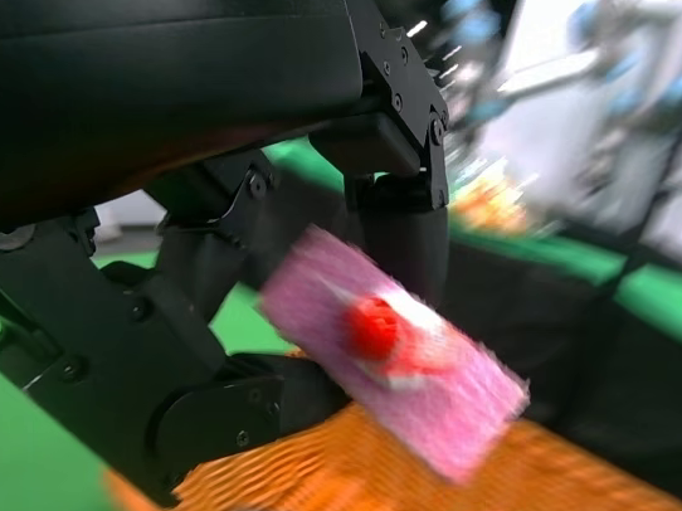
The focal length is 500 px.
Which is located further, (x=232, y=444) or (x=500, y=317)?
(x=500, y=317)

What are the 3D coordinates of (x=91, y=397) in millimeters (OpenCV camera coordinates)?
(-32, 18, 66)

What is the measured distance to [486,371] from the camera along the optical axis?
3.76 inches

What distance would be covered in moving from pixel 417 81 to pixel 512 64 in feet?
6.292

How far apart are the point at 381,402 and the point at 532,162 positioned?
5.989ft

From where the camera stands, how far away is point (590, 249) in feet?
2.966

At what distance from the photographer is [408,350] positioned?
0.293 feet

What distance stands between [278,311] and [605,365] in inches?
30.55

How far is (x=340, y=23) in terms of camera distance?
0.244 feet

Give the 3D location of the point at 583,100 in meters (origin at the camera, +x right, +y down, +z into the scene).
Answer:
(0.836, -0.537, 1.626)

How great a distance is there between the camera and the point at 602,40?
1418mm

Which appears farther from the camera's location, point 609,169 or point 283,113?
point 609,169

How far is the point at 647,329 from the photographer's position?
27.47 inches

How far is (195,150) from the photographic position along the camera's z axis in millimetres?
61

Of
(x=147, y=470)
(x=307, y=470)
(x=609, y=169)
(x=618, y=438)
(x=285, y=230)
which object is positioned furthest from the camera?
(x=609, y=169)

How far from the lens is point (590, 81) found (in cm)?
143.6

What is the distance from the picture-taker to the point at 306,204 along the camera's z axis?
1005mm

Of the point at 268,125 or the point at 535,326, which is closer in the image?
the point at 268,125

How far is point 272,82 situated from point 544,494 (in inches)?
12.12

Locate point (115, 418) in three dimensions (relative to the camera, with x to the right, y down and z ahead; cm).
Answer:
(-3.1, 2.2, 6.9)

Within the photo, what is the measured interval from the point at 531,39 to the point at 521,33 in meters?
0.048

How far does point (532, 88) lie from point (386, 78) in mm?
1531

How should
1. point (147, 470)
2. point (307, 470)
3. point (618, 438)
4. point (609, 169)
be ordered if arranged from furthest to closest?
point (609, 169)
point (618, 438)
point (307, 470)
point (147, 470)
